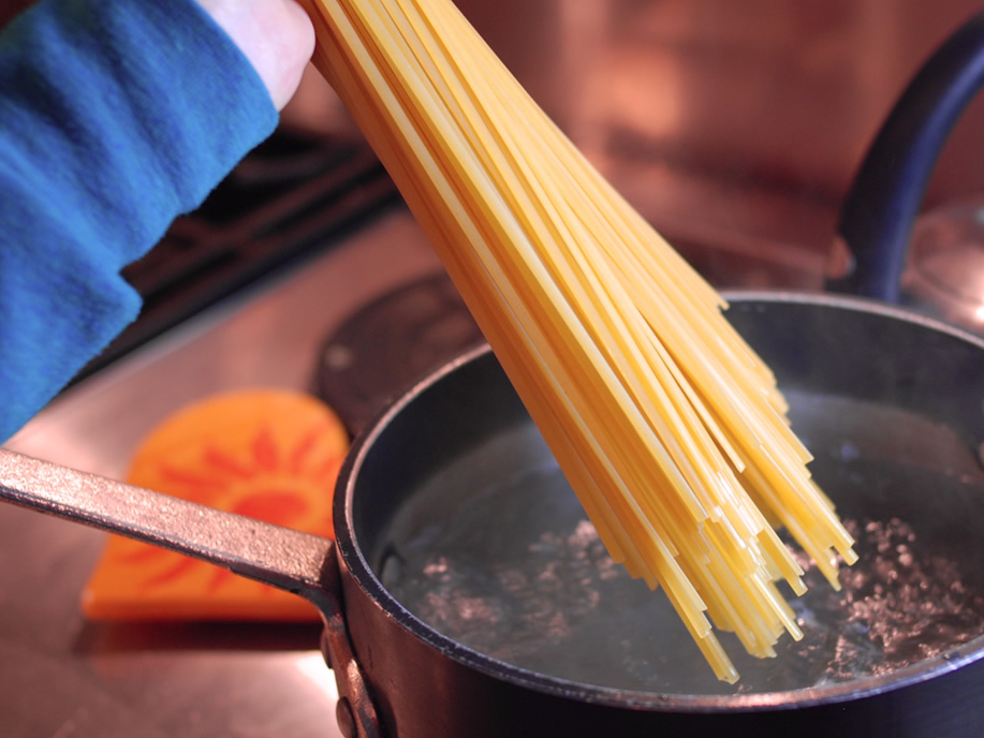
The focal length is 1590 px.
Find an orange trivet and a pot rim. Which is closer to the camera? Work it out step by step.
Orange trivet: pixel (234, 478), depth: about 76.6 cm
Pot rim: pixel (791, 696), depth: about 43.4 cm
Depths: 43.4 < 76.6
Answer: pot rim
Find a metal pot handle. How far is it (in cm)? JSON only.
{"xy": [208, 545], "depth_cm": 50.1}
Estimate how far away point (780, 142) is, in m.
0.923
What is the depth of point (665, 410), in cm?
49.2
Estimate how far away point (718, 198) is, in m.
0.970
